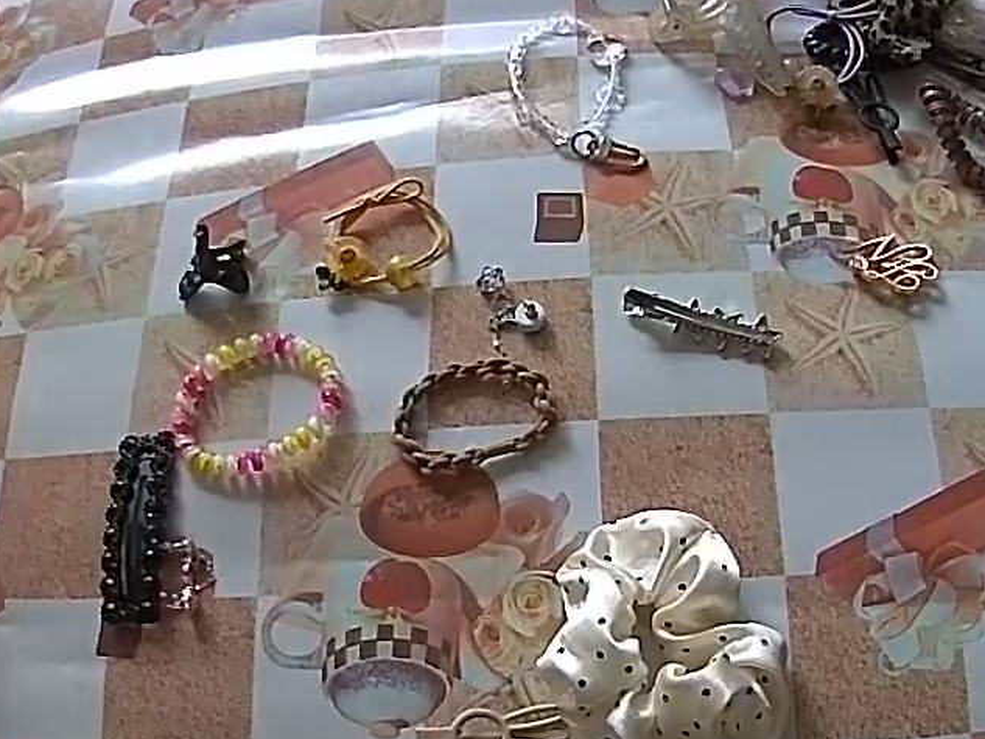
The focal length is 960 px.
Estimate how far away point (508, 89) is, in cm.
41.2
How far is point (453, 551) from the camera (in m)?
0.347
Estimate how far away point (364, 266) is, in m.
0.382
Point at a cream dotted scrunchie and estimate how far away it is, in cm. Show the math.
Pixel: (654, 661)
Edge pixels: (565, 710), (738, 605)
Span in pixels = sqrt((738 - 565)**2 + (710 - 605)**2) = 202 px
Actual span ~ 6.8 cm
Distance = focal length * actual span / span in pixels = 960 * 6.8 / 202 = 32.3 cm
